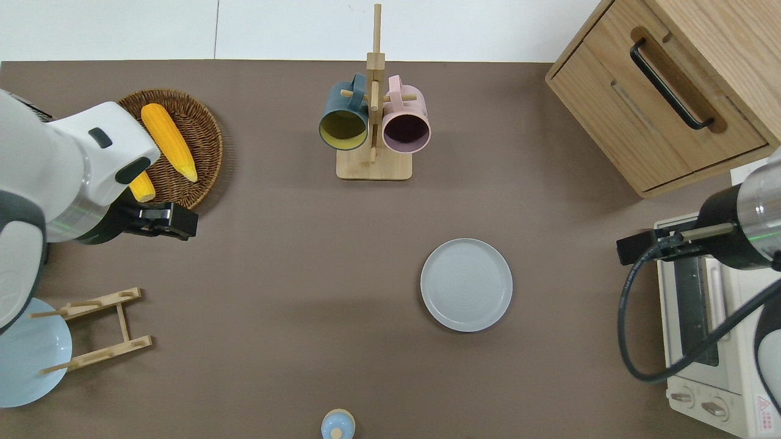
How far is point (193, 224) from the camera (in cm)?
49.1
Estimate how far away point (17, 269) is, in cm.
26.6
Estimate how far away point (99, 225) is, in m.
0.38
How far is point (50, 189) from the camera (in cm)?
30.3
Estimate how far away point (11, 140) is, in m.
0.26
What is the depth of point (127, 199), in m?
0.41
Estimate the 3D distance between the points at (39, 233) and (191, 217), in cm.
21.3
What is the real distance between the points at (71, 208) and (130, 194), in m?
0.09
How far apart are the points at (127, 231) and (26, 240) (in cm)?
18.6
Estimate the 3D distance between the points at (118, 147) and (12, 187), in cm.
9.9
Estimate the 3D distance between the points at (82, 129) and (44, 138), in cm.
7.4
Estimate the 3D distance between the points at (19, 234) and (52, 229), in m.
0.08
